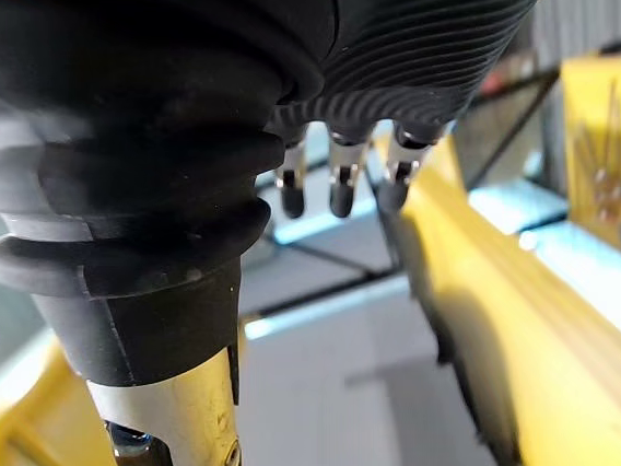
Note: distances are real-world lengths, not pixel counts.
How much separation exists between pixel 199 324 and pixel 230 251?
0.02m

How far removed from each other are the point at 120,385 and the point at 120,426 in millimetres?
17

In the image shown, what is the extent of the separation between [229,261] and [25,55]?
48mm

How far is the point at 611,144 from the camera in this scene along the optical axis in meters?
0.70

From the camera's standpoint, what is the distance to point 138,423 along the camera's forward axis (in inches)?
3.21

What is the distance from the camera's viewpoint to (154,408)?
0.264 ft

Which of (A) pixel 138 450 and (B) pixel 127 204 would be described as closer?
(B) pixel 127 204

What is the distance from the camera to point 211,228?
0.07 m

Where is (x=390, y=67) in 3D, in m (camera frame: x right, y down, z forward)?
(0.021, -0.043, 0.089)

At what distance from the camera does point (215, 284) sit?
0.238ft

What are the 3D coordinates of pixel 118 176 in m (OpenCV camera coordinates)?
(-0.031, -0.009, 0.053)

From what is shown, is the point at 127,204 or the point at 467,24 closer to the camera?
the point at 127,204

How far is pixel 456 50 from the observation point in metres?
0.09

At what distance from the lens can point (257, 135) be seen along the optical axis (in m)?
0.07

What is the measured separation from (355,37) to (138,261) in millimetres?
65

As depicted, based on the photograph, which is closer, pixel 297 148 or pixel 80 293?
pixel 80 293

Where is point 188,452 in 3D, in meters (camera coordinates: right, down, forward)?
(-0.035, 0.063, 0.090)

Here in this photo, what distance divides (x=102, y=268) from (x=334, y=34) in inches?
2.53

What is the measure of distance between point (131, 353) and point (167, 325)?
1.1cm

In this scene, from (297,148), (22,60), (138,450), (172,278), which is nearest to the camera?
(22,60)

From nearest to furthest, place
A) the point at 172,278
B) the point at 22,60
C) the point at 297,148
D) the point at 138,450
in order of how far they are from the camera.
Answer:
the point at 22,60 < the point at 172,278 < the point at 138,450 < the point at 297,148

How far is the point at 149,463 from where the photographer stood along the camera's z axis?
0.09m

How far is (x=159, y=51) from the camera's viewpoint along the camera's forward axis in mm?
47
